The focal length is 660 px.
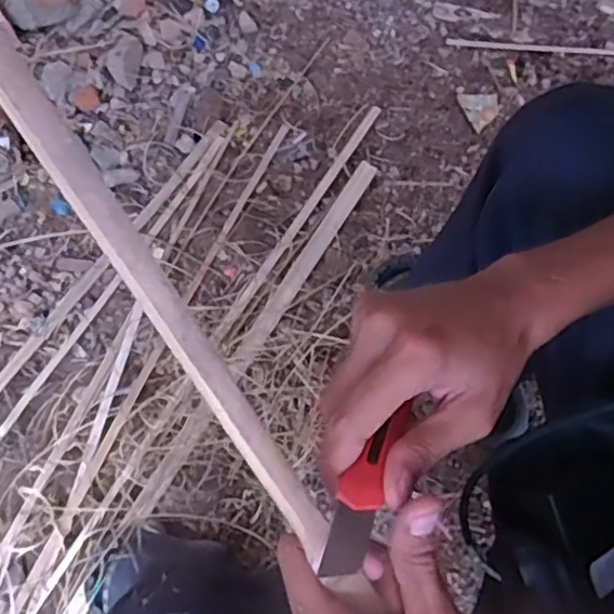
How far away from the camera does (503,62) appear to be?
3.742ft

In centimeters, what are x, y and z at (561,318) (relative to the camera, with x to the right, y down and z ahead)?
(14.0, 0.5, 37.4)

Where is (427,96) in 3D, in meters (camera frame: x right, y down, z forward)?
(0.205, -0.362, 1.128)

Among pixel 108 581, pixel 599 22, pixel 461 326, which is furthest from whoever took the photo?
pixel 599 22

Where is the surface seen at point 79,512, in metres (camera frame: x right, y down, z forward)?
(-0.304, 0.272, 0.890)

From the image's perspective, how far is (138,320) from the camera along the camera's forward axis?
967 mm

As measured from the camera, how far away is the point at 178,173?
3.559 feet

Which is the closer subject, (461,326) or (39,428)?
(461,326)

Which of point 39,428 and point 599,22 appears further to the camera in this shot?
point 599,22

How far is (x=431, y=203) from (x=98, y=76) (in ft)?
2.035

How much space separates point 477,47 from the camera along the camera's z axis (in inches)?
45.76

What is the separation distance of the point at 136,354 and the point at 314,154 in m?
0.438

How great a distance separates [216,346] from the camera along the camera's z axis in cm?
93.8

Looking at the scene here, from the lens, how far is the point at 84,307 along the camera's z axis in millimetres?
1026

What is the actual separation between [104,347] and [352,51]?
26.37 inches

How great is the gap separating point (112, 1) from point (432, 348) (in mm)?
1131

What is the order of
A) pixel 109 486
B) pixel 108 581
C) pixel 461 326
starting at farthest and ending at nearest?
1. pixel 109 486
2. pixel 108 581
3. pixel 461 326

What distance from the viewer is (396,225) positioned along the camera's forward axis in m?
1.034

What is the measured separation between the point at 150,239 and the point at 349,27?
0.534 meters

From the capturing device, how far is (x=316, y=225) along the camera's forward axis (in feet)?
3.421

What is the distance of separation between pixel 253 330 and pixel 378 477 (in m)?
0.656

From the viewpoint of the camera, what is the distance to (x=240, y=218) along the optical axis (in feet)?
3.443
